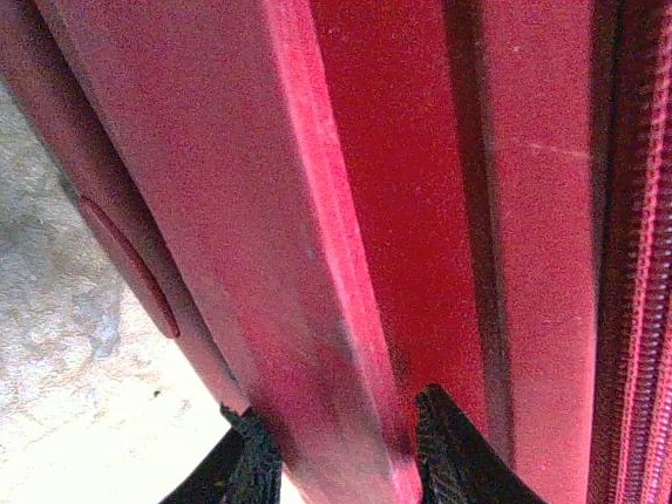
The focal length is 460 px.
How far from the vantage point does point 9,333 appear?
0.338 ft

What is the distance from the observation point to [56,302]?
0.112 metres

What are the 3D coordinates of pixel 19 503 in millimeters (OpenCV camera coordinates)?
(-73, 58, 106)

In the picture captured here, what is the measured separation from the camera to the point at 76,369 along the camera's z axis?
11.7cm

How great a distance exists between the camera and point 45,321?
110mm

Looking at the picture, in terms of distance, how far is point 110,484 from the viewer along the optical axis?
126mm

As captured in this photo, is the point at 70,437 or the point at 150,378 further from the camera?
the point at 150,378

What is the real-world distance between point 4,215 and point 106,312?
35mm

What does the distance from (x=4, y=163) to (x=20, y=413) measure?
57mm

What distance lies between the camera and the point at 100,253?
0.122 metres

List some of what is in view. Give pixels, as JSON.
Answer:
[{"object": "handle", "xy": [323, 328]}]

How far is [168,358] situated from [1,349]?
48mm

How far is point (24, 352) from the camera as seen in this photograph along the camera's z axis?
0.106 m

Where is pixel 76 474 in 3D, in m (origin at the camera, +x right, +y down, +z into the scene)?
(-0.067, 0.057, 0.118)

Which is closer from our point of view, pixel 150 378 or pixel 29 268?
pixel 29 268

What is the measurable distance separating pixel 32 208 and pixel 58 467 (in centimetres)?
6.4

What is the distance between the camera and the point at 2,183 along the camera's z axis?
10.1cm
